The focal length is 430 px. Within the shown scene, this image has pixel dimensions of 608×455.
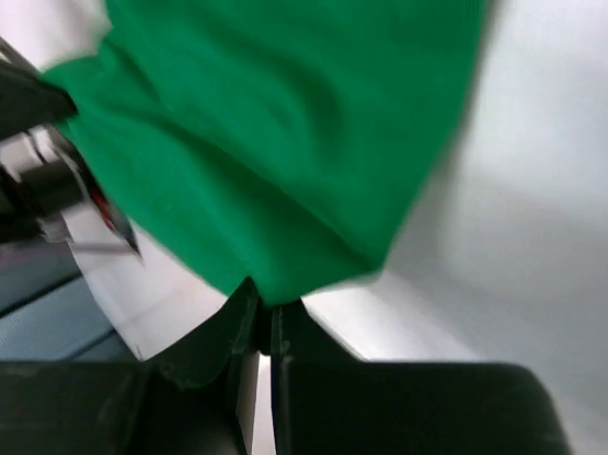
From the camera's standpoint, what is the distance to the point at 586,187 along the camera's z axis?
0.113 m

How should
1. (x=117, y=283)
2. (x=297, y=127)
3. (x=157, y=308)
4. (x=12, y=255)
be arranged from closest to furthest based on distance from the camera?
(x=297, y=127) < (x=12, y=255) < (x=157, y=308) < (x=117, y=283)

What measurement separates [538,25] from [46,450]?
0.406 ft

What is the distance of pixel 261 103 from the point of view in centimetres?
16.6

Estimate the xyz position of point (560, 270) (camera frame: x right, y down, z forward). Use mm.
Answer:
(75, 13, 127)

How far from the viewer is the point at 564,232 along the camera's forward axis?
0.399 feet

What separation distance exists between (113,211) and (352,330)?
1.141 feet

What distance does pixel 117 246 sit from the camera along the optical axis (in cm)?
50.6

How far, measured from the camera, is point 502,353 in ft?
0.517

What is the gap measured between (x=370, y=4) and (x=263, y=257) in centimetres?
8.0

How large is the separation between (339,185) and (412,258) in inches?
1.81

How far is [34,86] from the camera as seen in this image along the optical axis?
240 mm

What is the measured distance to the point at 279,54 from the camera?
0.152 metres

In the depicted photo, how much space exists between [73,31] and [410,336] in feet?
1.100

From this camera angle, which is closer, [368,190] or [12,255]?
[368,190]

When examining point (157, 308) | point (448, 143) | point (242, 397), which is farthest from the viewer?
point (157, 308)

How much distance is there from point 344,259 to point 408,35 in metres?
0.071

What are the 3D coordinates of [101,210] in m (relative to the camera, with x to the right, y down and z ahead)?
(-0.229, -0.019, 0.475)

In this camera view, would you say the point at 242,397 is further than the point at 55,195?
No

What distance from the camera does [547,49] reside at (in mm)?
106

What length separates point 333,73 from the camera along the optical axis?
142 mm

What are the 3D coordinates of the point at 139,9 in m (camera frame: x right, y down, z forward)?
(-0.077, -0.102, 0.199)

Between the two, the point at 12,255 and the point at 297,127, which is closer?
the point at 297,127
